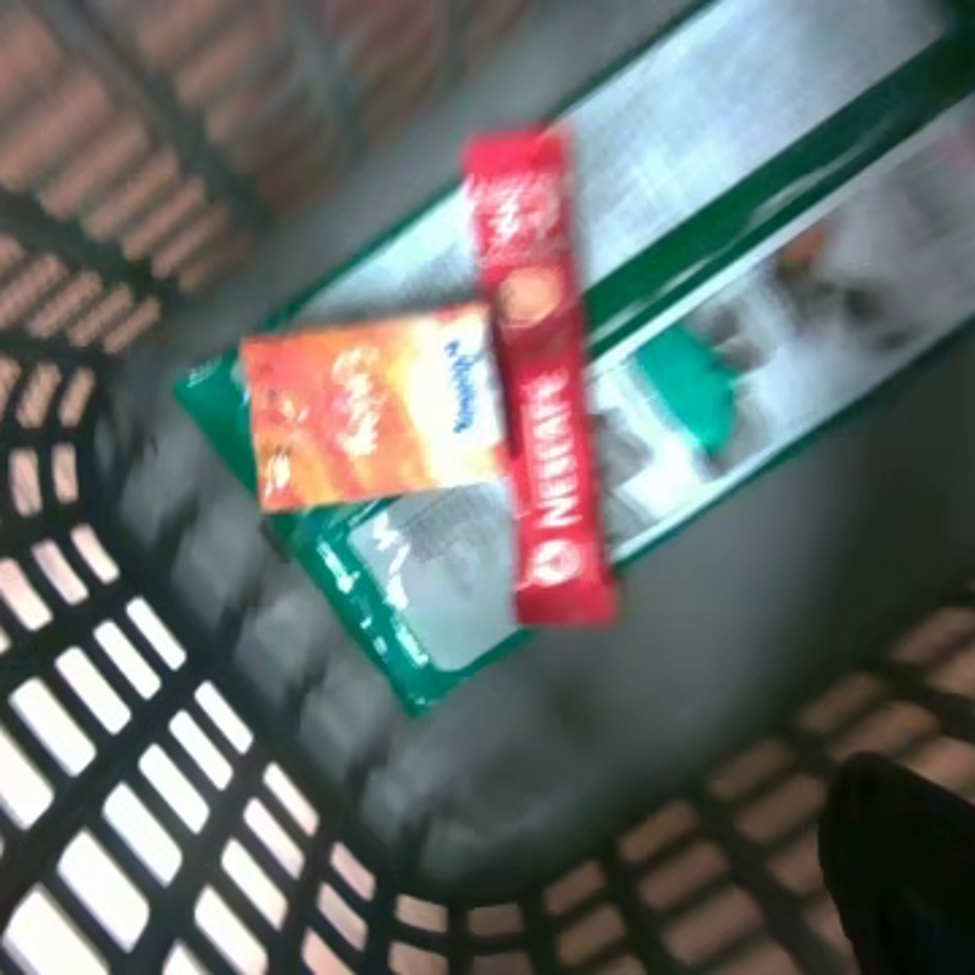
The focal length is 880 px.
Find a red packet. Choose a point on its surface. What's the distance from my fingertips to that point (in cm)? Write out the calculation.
Where the fingertips would meet: at (384, 798), depth ≈ 9.5 cm
Red packet: at (515, 161), depth ≈ 28.2 cm
Forward = object depth - fingertip depth = 28.2 - 9.5 = 18.7 cm
Right of the fingertips ≈ 4.0 cm
Down from the fingertips ≈ -13.8 cm
Straight-line distance = √(forward² + right² + down²) = √(18.7² + 4.0² + (-13.8)²) = 23.6 cm
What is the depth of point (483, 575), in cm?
29.7
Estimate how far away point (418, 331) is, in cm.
26.3
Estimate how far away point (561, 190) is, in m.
0.28
